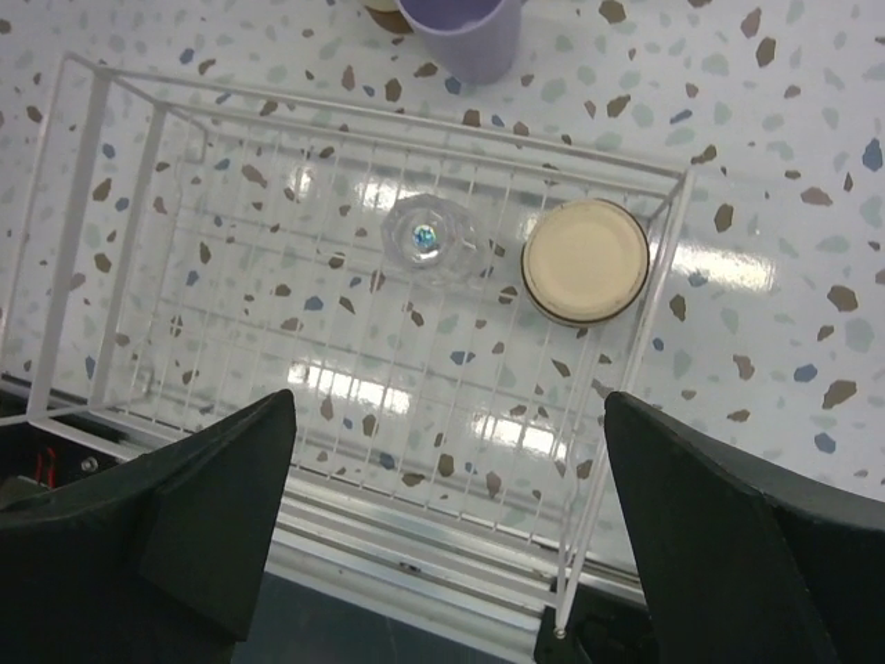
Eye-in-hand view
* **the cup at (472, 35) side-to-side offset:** 1.2 cm to the right
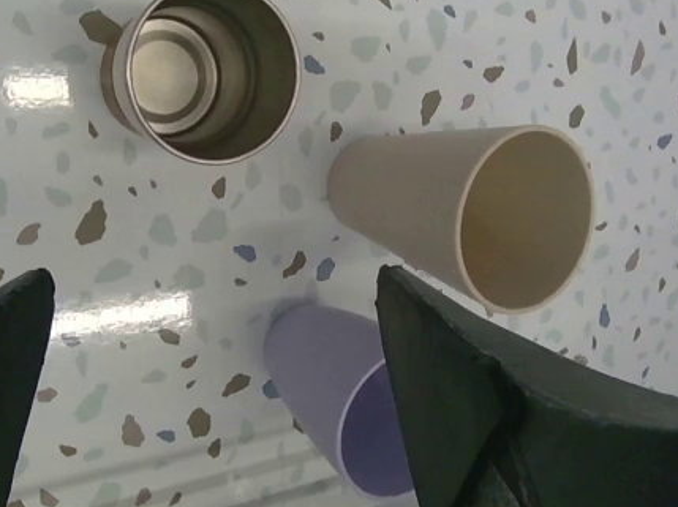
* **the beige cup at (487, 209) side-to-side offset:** 14.0 cm to the right
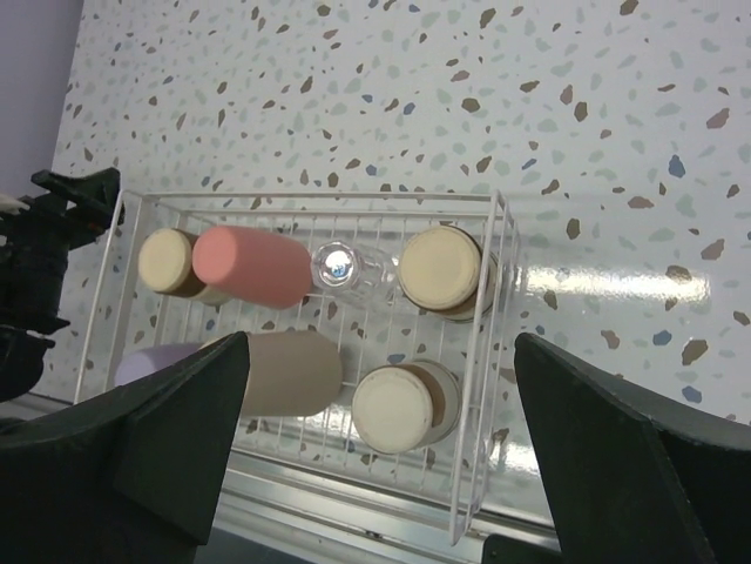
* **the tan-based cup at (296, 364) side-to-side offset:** 7.6 cm to the left
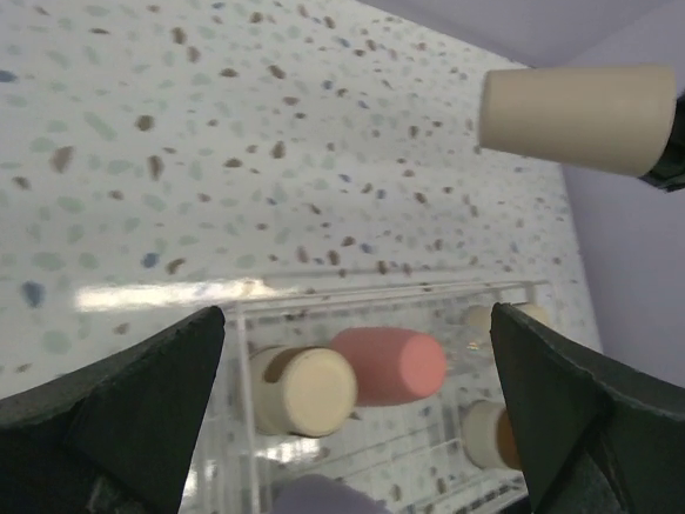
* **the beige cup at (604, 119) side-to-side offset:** 16.8 cm to the right
